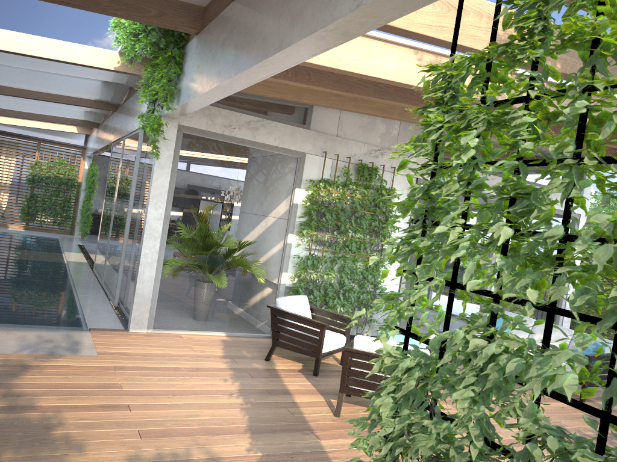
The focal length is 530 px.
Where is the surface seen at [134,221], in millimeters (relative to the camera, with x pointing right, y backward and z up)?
(-2588, -7955, 139)

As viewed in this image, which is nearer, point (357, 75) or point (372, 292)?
point (357, 75)

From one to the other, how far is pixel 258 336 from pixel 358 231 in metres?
2.08

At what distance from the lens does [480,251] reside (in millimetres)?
1689

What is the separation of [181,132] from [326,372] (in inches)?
136

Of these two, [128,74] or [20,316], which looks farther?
[128,74]

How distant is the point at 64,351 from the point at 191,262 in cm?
196

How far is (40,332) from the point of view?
6012mm

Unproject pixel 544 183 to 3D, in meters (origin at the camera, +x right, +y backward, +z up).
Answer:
(4.31, -9.76, 0.87)

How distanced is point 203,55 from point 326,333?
3405 mm

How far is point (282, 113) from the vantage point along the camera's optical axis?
736cm

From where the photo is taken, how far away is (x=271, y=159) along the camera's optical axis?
7339mm

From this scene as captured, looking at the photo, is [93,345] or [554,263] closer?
[554,263]

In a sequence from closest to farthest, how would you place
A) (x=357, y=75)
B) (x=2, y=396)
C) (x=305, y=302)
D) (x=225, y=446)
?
(x=225, y=446)
(x=2, y=396)
(x=357, y=75)
(x=305, y=302)

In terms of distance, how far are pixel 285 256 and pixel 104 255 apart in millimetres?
4265

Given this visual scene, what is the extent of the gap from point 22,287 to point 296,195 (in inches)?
193

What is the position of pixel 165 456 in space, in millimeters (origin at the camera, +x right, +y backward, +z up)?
(-946, -3546, -1501)

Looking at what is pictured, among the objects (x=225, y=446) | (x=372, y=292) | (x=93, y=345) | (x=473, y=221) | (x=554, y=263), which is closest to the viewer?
(x=554, y=263)

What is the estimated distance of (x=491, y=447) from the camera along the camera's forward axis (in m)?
1.62

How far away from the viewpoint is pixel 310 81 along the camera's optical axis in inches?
234

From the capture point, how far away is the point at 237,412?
14.8 ft

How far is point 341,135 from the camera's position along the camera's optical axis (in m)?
7.77

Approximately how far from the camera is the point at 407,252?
6.57 ft
